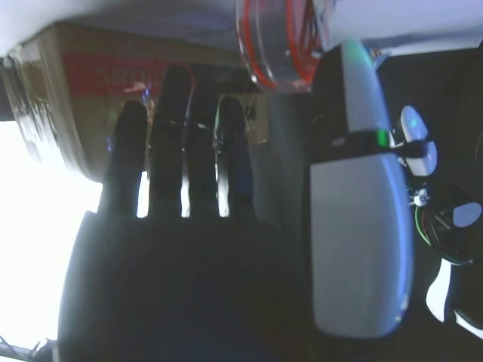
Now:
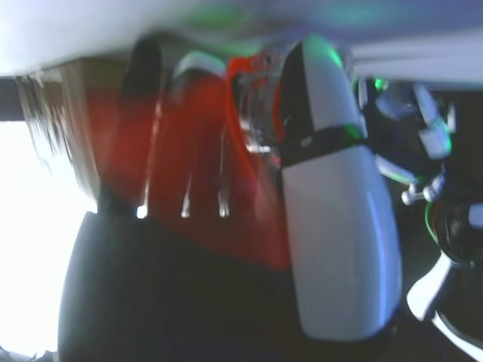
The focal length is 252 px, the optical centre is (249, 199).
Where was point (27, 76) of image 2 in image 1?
[8, 57]
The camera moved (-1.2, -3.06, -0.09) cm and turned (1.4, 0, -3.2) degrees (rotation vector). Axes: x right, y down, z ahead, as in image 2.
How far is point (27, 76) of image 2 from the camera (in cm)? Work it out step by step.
Same point in image 1: (8, 57)
Lens distortion: too large to triangulate
Depth by eye ≈ 29.4 cm
